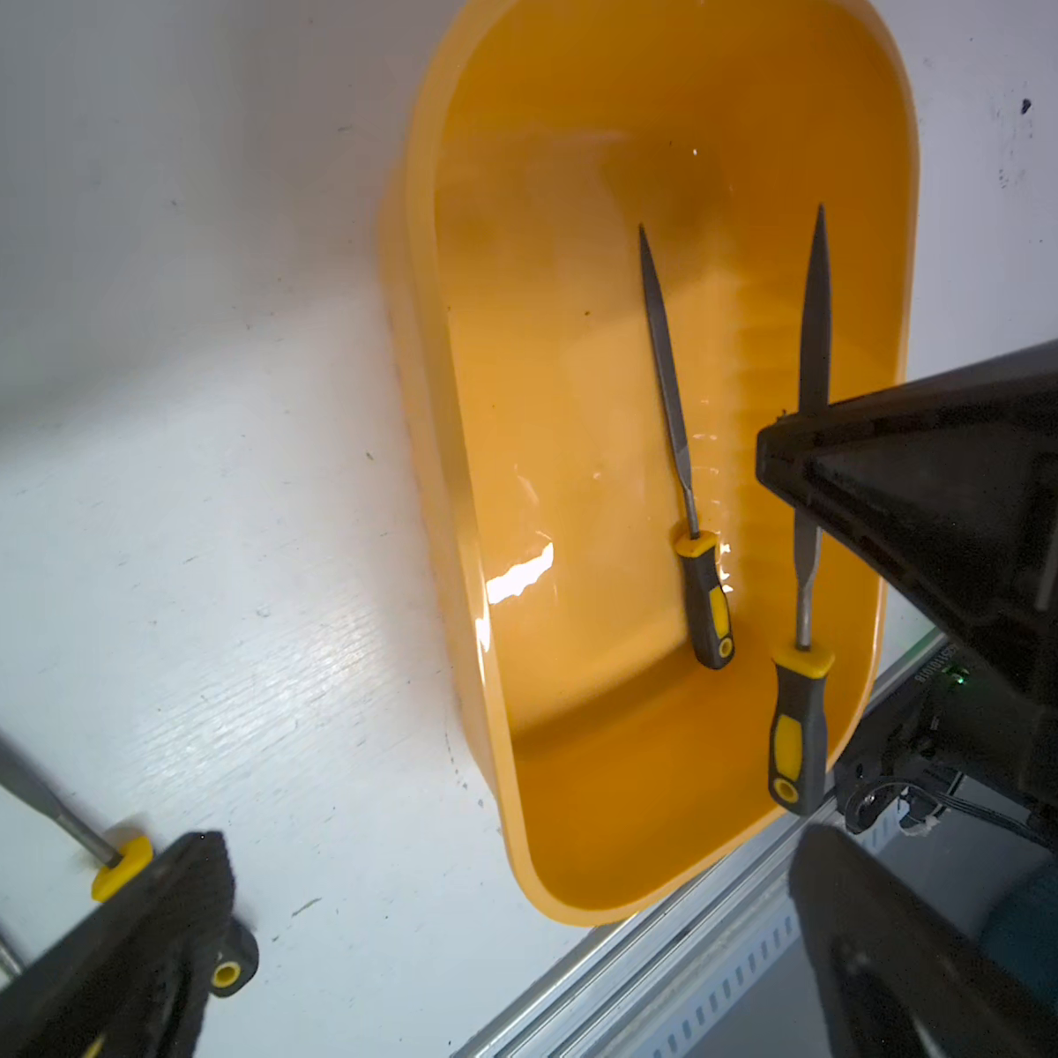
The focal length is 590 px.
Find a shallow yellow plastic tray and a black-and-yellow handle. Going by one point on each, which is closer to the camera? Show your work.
Shallow yellow plastic tray: pixel (692, 119), depth ≈ 20.2 cm
Black-and-yellow handle: pixel (697, 548), depth ≈ 24.4 cm
Compare the depths: 20.2 < 24.4
Closer to the camera: shallow yellow plastic tray
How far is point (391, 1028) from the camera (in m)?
0.24
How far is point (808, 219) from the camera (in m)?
0.21
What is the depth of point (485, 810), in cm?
24.0
